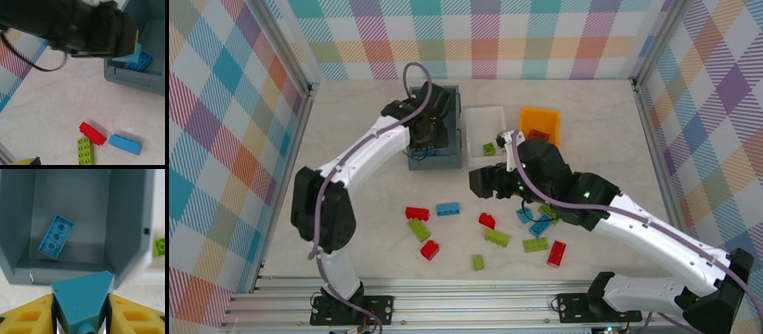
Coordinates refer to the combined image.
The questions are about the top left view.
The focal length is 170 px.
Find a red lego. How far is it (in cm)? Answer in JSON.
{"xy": [92, 133], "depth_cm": 38.7}
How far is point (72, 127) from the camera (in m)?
0.45
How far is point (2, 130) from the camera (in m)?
0.57
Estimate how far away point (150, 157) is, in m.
0.34
